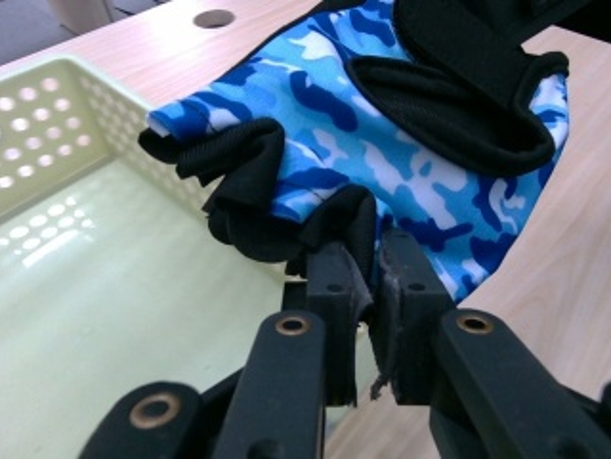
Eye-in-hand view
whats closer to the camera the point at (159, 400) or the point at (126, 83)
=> The point at (159, 400)
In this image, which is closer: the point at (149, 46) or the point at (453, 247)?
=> The point at (453, 247)
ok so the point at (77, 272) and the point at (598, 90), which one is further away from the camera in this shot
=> The point at (598, 90)
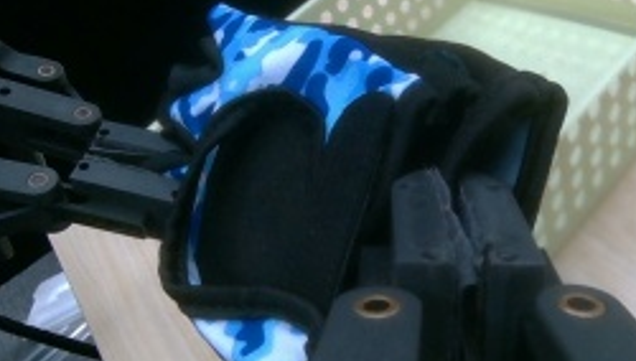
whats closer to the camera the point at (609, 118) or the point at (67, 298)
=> The point at (609, 118)
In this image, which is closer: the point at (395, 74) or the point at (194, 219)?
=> The point at (395, 74)
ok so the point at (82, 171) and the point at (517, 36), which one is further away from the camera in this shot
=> The point at (517, 36)
